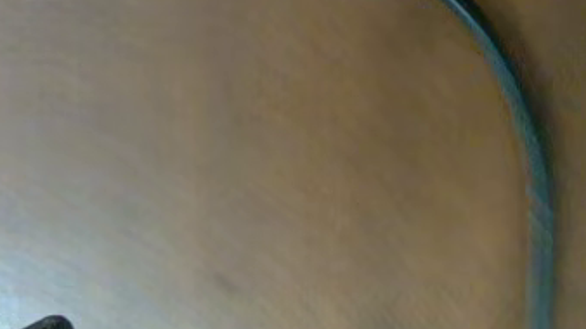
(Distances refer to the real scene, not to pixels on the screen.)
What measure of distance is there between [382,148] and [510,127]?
0.037m

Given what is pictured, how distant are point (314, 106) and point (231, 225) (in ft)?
0.145

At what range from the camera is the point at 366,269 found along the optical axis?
0.171 metres

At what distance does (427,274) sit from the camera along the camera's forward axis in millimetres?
170

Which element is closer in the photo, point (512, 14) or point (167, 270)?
point (512, 14)

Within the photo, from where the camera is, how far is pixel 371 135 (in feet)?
0.525

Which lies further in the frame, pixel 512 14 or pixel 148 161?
pixel 148 161

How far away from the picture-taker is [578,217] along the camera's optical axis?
0.161 meters

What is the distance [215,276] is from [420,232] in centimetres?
6.4

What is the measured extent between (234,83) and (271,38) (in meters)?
0.016

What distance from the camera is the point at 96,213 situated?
0.175 metres

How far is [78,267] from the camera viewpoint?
18.0 centimetres

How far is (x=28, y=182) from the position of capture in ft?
0.570

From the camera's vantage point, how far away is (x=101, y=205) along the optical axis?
17.4 cm

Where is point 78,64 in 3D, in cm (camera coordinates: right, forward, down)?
(-5.9, 16.3, -2.8)

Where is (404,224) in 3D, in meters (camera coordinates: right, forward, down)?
(0.034, 0.167, 0.018)

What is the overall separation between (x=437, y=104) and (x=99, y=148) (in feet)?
0.320

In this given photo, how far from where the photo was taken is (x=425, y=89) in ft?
0.509

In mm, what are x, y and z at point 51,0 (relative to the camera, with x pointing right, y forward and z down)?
(-65, 159, -44)

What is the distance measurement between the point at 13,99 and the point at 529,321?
0.550 ft
